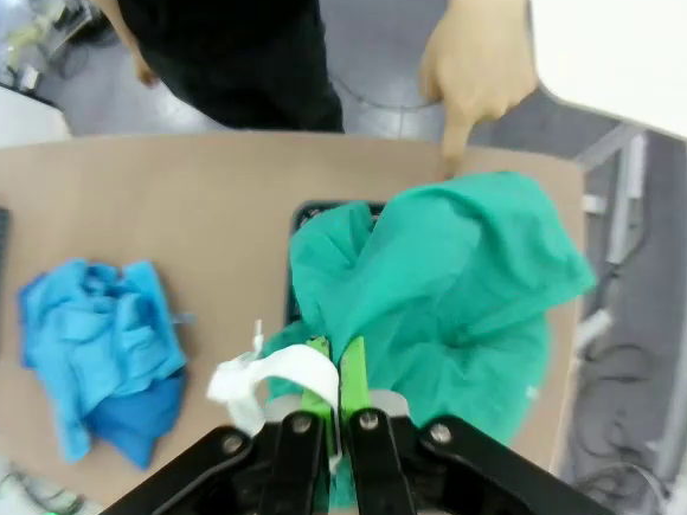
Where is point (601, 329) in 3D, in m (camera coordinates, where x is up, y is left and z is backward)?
(-0.239, -0.881, -1.284)

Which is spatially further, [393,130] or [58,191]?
[393,130]

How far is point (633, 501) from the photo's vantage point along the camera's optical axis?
1.20 m

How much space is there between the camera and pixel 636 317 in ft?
4.25

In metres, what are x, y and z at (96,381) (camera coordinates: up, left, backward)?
(-0.159, 0.324, -0.486)

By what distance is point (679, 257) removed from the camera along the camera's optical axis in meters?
1.29

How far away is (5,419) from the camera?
578 mm

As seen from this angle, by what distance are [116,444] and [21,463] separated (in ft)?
0.94

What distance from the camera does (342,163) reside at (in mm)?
546

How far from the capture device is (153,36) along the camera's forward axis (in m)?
0.56

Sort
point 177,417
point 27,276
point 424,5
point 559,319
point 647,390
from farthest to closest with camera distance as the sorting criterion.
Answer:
1. point 424,5
2. point 647,390
3. point 27,276
4. point 177,417
5. point 559,319

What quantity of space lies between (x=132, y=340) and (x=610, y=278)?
1.47m

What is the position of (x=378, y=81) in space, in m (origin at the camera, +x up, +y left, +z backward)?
(0.643, -0.125, -1.485)

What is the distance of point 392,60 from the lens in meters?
1.49

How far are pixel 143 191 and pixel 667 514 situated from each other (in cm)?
190.3

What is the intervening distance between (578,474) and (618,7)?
1453mm

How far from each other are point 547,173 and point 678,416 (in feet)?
4.62

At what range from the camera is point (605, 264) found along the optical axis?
1329 millimetres

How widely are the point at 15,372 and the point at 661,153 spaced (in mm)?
2069

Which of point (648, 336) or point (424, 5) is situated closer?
point (648, 336)

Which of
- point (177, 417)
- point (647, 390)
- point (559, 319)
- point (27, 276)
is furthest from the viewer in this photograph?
point (647, 390)

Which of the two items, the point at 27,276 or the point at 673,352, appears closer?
the point at 27,276

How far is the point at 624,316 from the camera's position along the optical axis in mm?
1301
